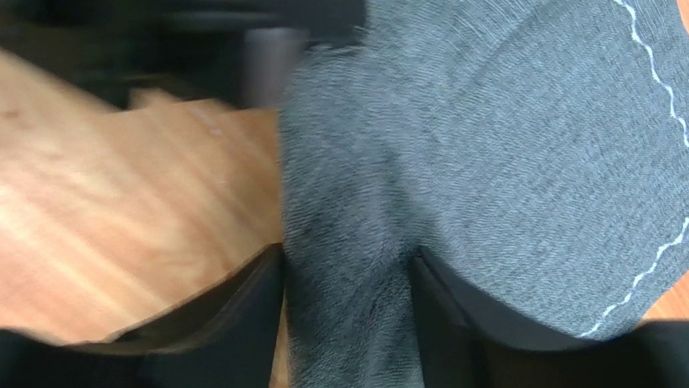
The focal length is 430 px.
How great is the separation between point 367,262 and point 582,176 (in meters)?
0.118

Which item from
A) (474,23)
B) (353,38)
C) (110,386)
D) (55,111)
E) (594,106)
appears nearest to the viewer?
(110,386)

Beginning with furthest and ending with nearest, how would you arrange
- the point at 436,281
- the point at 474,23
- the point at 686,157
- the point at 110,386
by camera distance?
the point at 686,157
the point at 474,23
the point at 436,281
the point at 110,386

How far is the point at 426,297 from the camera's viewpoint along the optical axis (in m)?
0.112

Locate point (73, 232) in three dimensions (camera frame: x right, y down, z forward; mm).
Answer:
(-83, 12, 132)

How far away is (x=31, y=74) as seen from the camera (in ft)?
0.414

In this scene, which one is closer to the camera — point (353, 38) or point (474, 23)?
point (353, 38)

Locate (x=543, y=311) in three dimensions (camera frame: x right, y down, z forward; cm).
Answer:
(9.0, 5.4, 19.3)

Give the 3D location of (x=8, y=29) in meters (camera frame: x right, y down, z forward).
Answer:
(-0.046, -0.022, 0.059)

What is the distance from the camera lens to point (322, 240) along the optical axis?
0.145m

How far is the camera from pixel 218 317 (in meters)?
0.087

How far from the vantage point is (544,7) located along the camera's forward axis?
0.183 m

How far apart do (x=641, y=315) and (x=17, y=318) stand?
269 millimetres

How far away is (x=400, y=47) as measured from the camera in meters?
0.160

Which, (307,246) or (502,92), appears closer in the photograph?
(307,246)

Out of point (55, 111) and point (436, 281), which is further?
point (55, 111)

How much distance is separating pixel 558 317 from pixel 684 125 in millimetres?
121

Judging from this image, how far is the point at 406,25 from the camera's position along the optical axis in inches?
6.31

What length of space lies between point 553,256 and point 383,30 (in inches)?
4.90

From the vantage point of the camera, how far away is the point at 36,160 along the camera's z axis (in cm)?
12.8

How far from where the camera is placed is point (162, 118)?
5.48 inches

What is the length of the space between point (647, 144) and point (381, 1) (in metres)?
0.154

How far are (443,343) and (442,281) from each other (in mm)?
18
